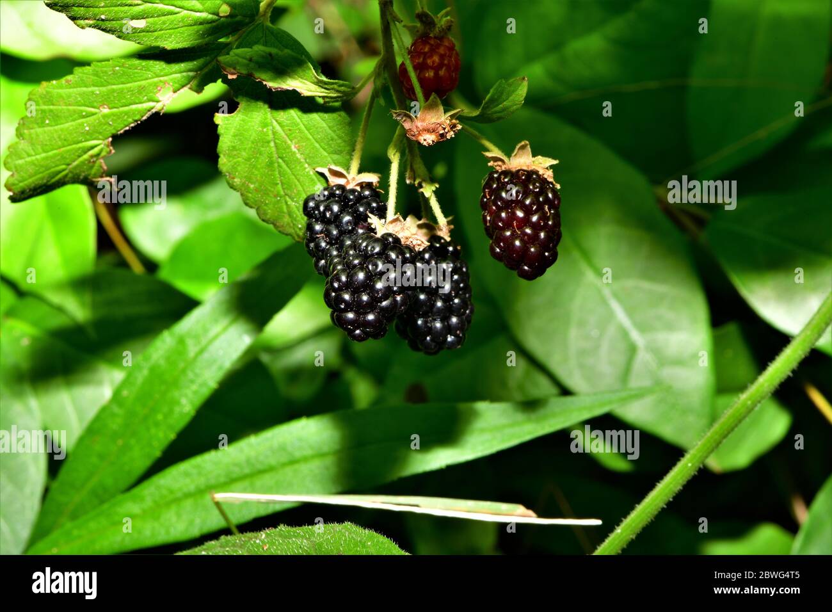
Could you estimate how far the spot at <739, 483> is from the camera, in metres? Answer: 0.27 metres
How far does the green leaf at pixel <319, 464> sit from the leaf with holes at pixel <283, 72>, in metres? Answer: 0.08 metres
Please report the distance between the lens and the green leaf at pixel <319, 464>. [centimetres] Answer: 22 centimetres
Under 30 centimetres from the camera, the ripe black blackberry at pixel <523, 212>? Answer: yes
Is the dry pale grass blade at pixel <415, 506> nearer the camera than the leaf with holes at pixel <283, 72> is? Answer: no
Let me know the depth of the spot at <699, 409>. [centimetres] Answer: 22 centimetres
